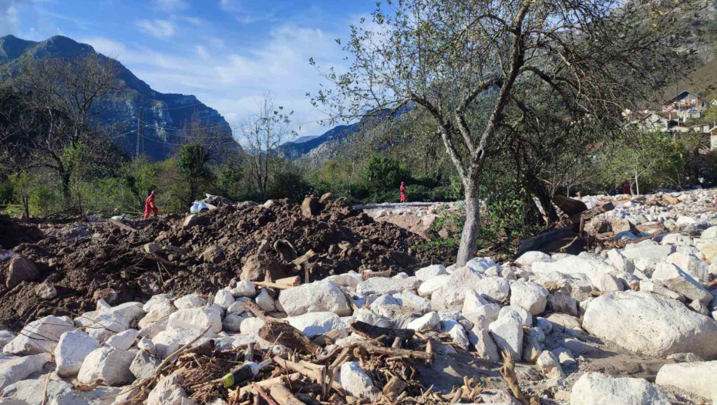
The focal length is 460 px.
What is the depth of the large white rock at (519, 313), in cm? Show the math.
Edges: (499, 311), (532, 323)
Real span ≈ 28.1 cm
Span in pixels = √((532 − 499)² + (323 − 311)²) = 35 px
Distance from the camera = focal length × real span ÷ span in pixels = 460 × 28.1 ÷ 35 = 369.3 cm
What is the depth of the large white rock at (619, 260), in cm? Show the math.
Edges: (607, 251), (632, 272)
Real span ≈ 35.1 cm
Span in pixels = √((632 − 607)² + (272 − 251)²) = 33 px
Distance from the camera = focal length × real span ÷ span in pixels = 460 × 35.1 ÷ 33 = 489.3 cm
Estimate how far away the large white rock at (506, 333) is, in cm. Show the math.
Edges: (515, 313), (515, 360)
Real span ≈ 34.2 cm
Span in pixels = 360 − 313 = 47 px
Distance from the camera = focal length × real span ÷ span in pixels = 460 × 34.2 ÷ 47 = 334.7 cm
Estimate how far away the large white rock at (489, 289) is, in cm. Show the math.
Edges: (473, 288), (510, 288)
Real span ≈ 33.9 cm
Span in pixels = 510 − 473 = 37 px
Distance from the camera = focal length × real span ÷ span in pixels = 460 × 33.9 ÷ 37 = 421.5 cm
